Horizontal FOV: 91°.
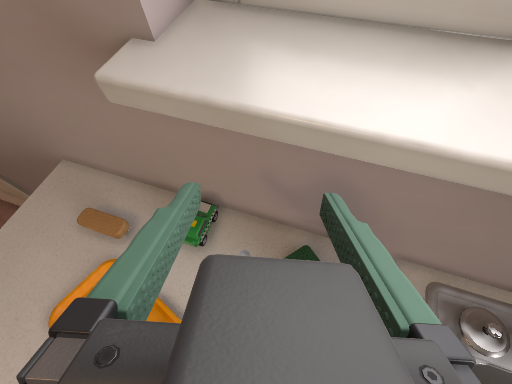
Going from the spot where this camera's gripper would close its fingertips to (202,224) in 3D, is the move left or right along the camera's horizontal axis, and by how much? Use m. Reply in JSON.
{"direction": "left", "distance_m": 0.096}

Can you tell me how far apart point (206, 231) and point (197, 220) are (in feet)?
0.112

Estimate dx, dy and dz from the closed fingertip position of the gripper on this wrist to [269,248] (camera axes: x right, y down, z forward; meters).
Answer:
(0.021, 0.099, 0.289)

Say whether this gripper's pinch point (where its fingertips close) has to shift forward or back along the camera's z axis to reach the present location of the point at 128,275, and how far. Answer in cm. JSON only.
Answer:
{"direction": "back", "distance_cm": 8.4}

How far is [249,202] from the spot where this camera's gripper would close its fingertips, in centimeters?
28.4

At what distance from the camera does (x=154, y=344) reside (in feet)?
0.177

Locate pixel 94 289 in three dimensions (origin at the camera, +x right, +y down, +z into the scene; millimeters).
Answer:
(-51, 31, 79)

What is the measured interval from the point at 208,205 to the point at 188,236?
0.068 meters

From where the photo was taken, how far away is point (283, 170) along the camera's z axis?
0.336 metres

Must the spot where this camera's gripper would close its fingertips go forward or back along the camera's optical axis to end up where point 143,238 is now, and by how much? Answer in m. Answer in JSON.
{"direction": "back", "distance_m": 0.064}

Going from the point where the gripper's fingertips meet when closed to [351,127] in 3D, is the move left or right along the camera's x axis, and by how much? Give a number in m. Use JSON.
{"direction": "right", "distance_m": 0.062}

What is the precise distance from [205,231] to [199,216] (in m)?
0.030

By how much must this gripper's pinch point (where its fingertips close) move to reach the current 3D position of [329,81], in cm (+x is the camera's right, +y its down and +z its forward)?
(5.4, -9.2, 2.8)

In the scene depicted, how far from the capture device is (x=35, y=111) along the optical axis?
42.6cm

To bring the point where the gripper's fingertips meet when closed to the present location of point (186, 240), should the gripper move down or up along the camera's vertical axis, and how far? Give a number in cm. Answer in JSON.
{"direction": "down", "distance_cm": 8.0}

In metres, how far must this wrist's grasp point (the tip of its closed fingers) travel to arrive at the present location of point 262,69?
0.113

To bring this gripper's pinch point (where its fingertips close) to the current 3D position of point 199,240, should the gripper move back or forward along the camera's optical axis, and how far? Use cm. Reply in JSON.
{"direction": "forward", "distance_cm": 26.7}

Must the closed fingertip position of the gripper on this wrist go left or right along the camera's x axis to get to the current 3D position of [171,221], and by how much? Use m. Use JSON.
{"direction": "left", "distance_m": 0.044}

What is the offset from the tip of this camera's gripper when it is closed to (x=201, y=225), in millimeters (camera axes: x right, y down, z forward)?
(-98, 53, 263)

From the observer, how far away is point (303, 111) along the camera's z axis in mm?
181
